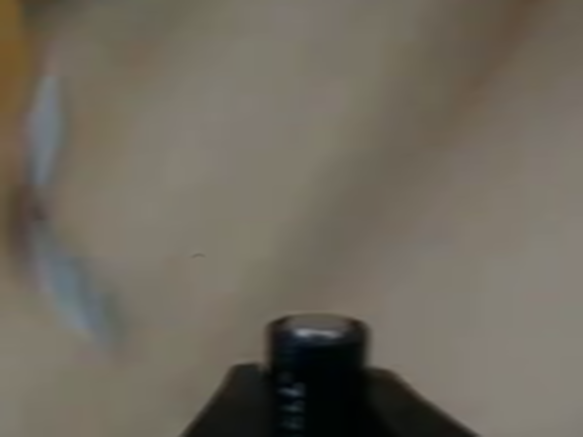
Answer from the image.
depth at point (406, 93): 9.3 inches
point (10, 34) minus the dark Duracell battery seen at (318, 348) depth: 5.2 inches
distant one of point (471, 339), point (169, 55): point (169, 55)
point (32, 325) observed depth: 8.5 inches
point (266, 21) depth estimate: 9.8 inches
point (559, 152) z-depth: 8.9 inches
